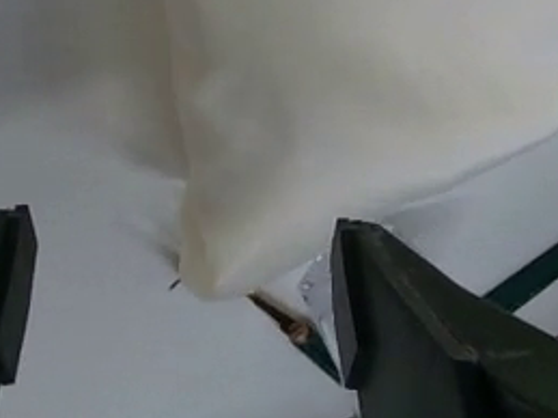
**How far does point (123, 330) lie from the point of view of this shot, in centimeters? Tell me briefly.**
Seen from the camera, point (123, 330) lies at a depth of 28.5 cm.

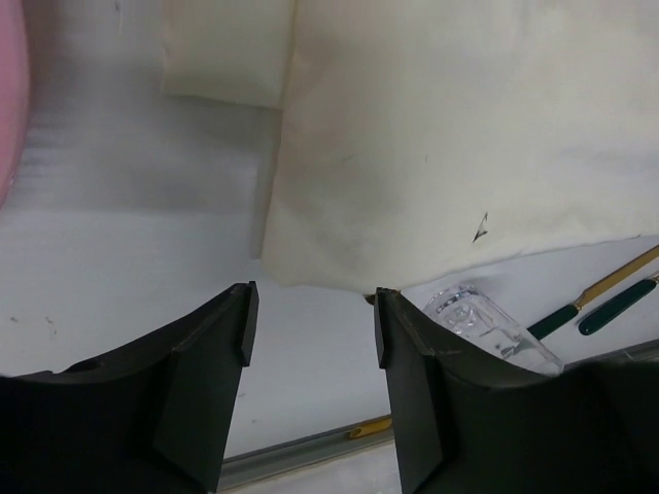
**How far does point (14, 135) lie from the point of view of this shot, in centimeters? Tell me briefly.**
Seen from the camera, point (14, 135) lies at a depth of 10.0 cm.

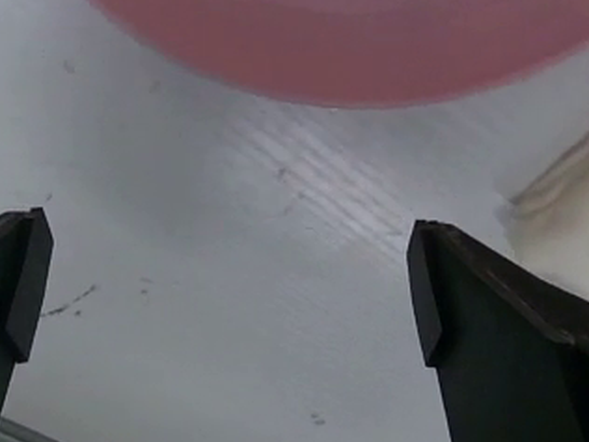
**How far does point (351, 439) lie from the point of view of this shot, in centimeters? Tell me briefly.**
Seen from the camera, point (351, 439) lies at a depth of 33.7 cm.

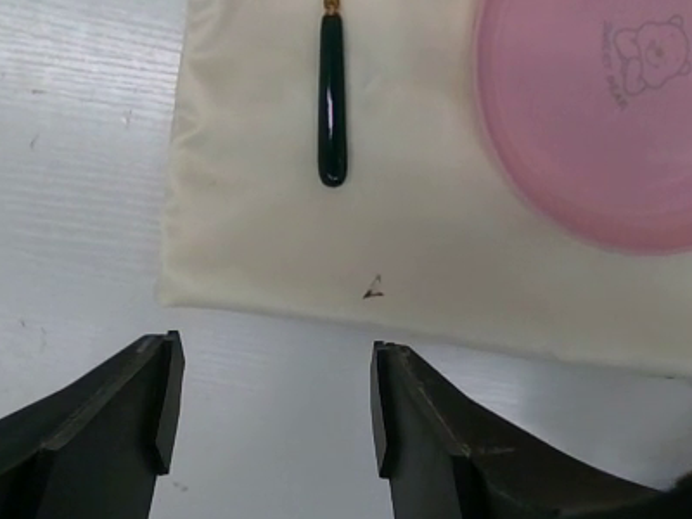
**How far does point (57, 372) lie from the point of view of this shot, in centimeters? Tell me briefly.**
Seen from the camera, point (57, 372) lies at a depth of 36.9 cm.

